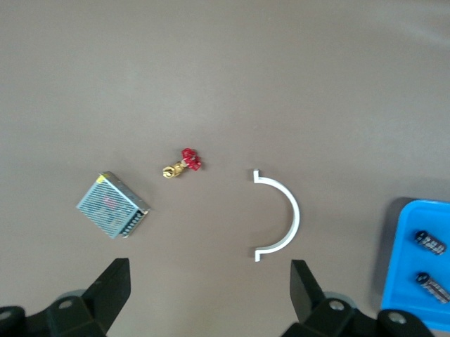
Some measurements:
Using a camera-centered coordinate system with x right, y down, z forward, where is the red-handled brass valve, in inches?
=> (-2.8, -0.9, 21.8)
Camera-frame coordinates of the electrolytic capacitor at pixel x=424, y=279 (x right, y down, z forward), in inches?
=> (15.9, 8.7, 21.7)
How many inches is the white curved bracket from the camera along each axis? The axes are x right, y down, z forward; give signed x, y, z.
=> (4.7, 5.9, 22.5)
